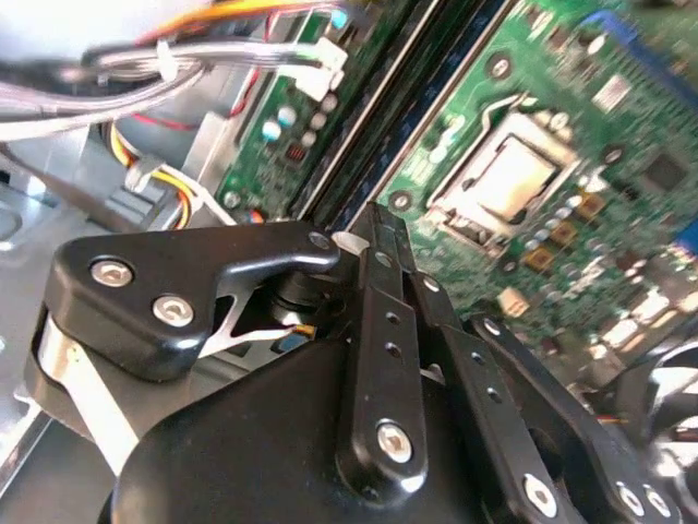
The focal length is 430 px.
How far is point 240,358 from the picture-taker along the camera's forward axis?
0.287 meters

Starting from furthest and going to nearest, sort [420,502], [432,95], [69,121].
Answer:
[432,95] > [69,121] > [420,502]

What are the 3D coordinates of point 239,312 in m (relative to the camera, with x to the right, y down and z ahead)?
(-0.026, 0.013, 0.103)

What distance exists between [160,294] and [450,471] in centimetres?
5.8

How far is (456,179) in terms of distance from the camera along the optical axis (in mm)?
211

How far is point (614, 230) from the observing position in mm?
233

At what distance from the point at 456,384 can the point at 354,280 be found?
0.039 metres

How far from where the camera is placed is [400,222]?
16.2cm

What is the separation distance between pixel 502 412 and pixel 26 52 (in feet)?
0.512

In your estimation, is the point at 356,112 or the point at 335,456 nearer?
the point at 335,456

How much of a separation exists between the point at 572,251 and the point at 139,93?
22.2cm

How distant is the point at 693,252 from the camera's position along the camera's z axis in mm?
232

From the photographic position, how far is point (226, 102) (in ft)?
0.670

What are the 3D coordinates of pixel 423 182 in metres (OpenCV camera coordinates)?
(0.038, -0.038, 0.216)

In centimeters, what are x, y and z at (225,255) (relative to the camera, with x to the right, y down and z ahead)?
(-2.6, -0.1, 9.3)

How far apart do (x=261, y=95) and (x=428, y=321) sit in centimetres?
13.9

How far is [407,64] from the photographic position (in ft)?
0.593

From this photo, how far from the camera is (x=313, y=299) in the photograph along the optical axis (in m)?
0.114

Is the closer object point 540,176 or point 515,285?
point 540,176

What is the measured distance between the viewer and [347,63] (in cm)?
18.2

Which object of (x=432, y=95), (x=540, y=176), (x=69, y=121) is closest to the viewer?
(x=69, y=121)

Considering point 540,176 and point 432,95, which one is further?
point 540,176
